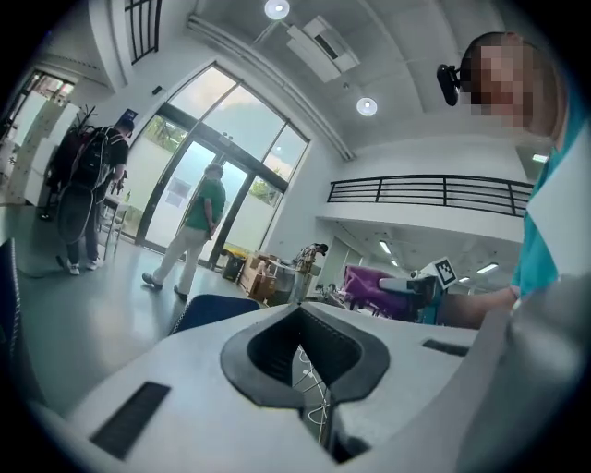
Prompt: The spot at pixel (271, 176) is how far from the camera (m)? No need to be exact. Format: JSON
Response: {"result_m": 3.29}

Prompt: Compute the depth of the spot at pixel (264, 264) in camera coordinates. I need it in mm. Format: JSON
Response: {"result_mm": 2693}

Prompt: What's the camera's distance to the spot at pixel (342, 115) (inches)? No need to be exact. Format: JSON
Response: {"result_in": 142}

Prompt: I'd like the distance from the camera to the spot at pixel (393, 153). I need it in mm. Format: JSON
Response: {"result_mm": 3080}

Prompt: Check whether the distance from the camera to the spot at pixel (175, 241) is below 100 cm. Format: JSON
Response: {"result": false}

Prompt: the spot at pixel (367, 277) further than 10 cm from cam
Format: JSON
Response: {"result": true}

